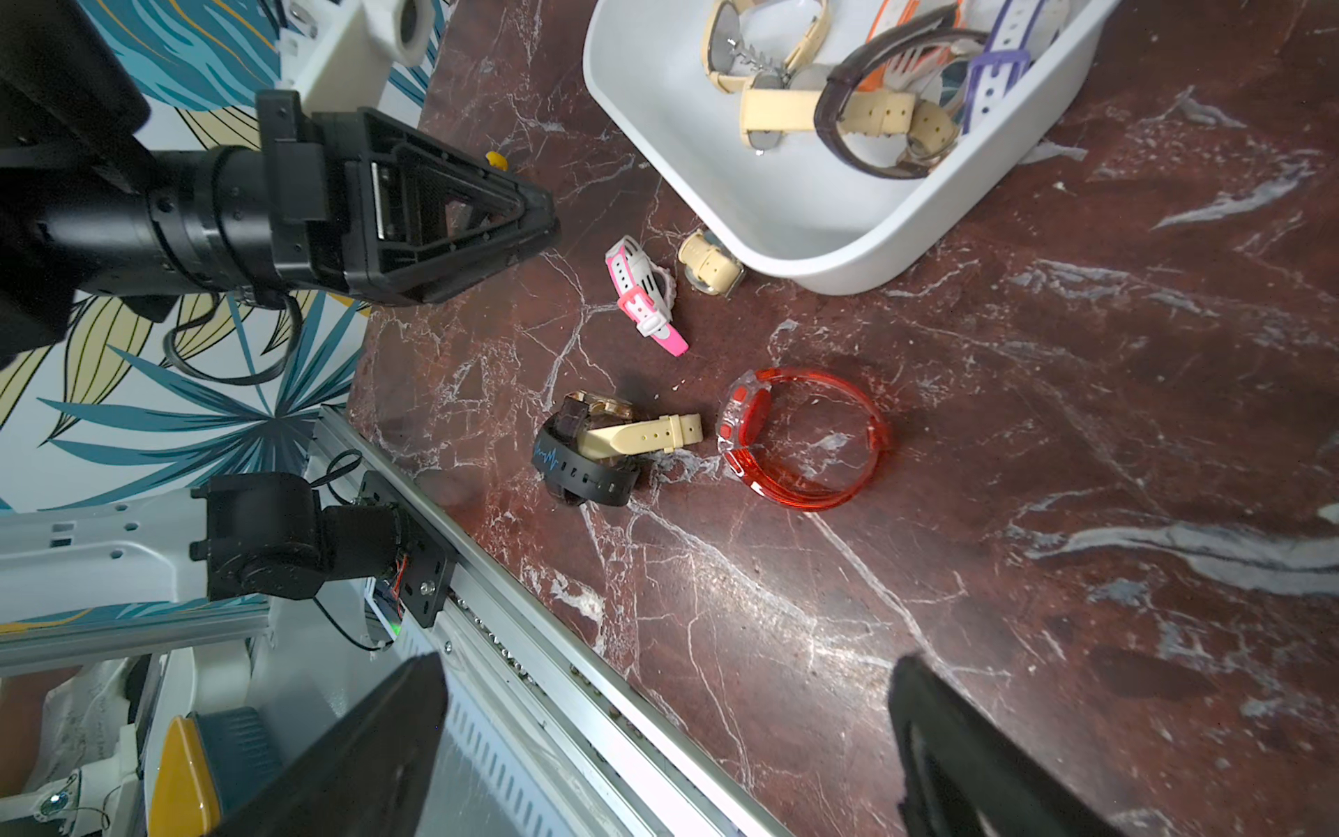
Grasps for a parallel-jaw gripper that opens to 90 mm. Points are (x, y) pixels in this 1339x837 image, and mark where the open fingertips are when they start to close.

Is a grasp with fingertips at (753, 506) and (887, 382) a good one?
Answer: Yes

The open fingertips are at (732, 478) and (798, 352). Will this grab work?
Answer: Yes

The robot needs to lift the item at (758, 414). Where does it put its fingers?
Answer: [[760, 365], [850, 525]]

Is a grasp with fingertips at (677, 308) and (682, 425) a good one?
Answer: No

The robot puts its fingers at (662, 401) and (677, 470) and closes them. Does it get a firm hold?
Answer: Yes

